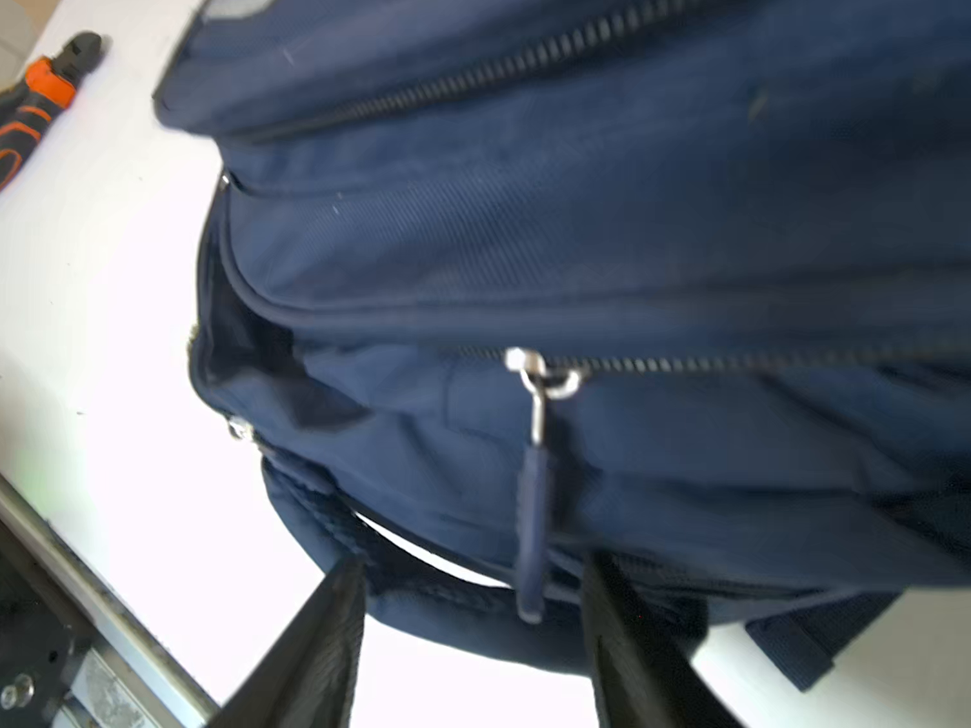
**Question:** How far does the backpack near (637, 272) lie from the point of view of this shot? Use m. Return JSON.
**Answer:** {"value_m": 0.067}

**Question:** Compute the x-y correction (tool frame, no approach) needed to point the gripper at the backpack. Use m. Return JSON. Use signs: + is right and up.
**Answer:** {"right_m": 0.026, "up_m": 0.066}

